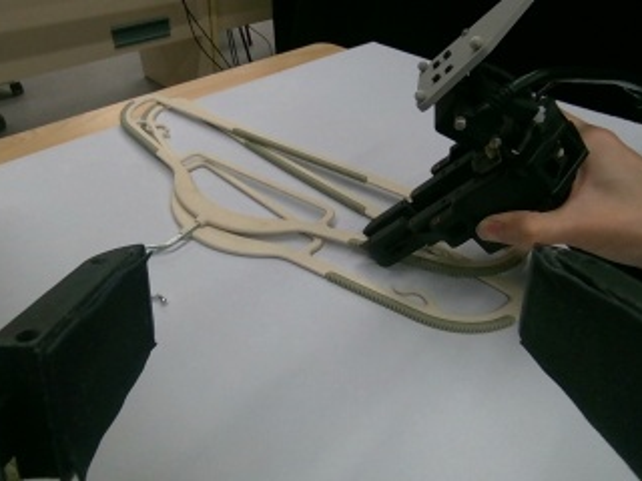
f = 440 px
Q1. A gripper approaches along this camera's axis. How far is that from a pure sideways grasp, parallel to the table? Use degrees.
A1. 41

